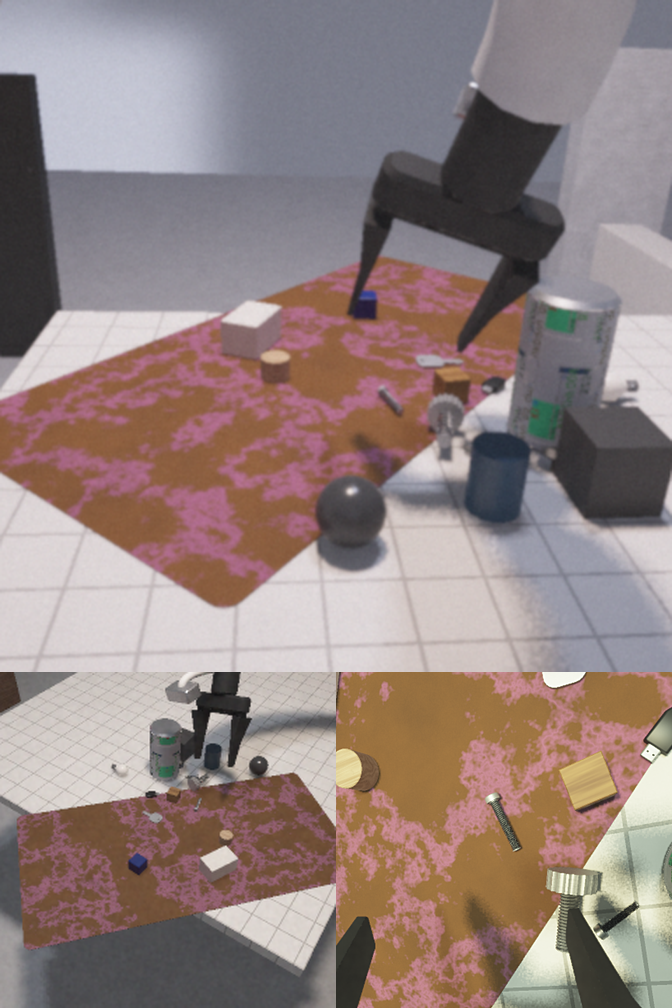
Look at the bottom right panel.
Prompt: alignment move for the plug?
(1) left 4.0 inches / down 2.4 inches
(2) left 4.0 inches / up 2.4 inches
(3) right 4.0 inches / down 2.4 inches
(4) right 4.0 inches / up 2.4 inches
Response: (4)

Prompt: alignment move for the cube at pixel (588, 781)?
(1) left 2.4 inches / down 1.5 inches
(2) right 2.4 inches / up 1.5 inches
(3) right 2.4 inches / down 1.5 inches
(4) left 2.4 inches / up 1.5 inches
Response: (2)

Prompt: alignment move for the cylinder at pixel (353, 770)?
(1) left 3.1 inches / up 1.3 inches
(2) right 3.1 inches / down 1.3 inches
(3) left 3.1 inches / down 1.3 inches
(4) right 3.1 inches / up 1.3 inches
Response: (1)

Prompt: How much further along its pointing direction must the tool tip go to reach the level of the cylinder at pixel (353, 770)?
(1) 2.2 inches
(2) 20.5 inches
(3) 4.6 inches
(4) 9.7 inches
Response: (3)

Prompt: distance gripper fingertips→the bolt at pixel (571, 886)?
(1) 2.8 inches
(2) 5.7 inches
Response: (1)

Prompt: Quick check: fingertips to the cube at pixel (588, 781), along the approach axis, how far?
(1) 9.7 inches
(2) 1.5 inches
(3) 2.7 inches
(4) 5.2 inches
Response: (3)

